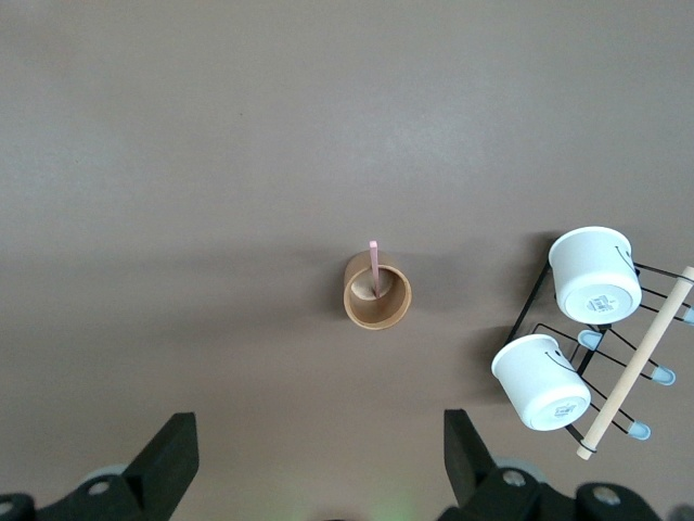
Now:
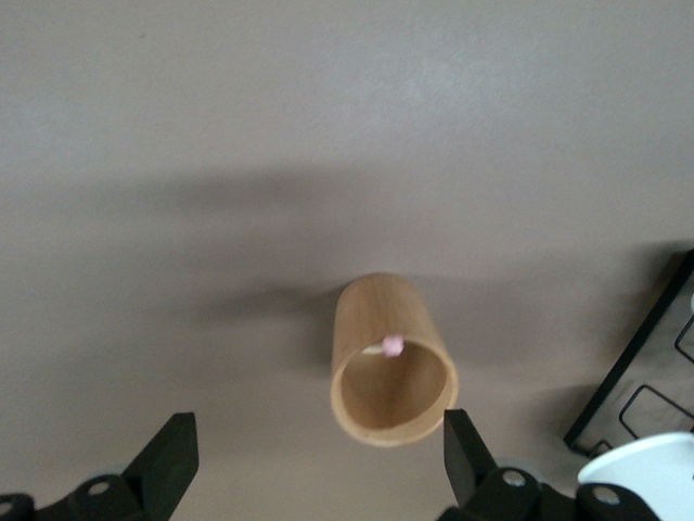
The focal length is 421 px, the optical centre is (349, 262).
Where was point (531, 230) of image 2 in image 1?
[462, 224]
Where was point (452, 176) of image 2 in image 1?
[413, 192]
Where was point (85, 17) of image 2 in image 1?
[211, 104]
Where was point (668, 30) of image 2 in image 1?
[527, 114]
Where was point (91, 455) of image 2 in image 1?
[180, 375]
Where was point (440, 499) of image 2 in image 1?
[413, 412]
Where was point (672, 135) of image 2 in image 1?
[538, 169]
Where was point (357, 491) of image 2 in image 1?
[357, 404]
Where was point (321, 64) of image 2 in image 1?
[339, 129]
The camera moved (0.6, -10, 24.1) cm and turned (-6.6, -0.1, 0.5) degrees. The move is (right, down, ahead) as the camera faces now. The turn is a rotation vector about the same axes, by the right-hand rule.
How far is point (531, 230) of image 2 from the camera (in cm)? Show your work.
Match in image 1: (462, 224)
Lens distortion: small
With the camera's turn undone = (462, 224) rotated by (6.6, 0.1, -0.5) degrees = (464, 173)
Disparity in x = 464 − 531 = -67 px
Pixels from centre = 464 − 349 = 115 px
Depth = (focal length × move right − pixels from centre × move ahead) ÷ disparity = (421 × 0.6 − 115 × 24.1) ÷ (-67) = (252.6 − 2771.5) ÷ (-67) = -2518.9 ÷ (-67) = 37.6 cm
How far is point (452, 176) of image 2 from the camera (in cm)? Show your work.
Match in image 1: (413, 192)
Lens distortion: small
With the camera's turn undone = (413, 192) rotated by (6.6, 0.1, -0.5) degrees = (415, 140)
Disparity in x = 415 − 452 = -37 px
Pixels from centre = 415 − 349 = 66 px
Depth = (focal length × move right − pixels from centre × move ahead) ÷ disparity = (421 × 0.6 − 66 × 24.1) ÷ (-37) = (252.6 − 1590.6) ÷ (-37) = -1338 ÷ (-37) = 36.2 cm
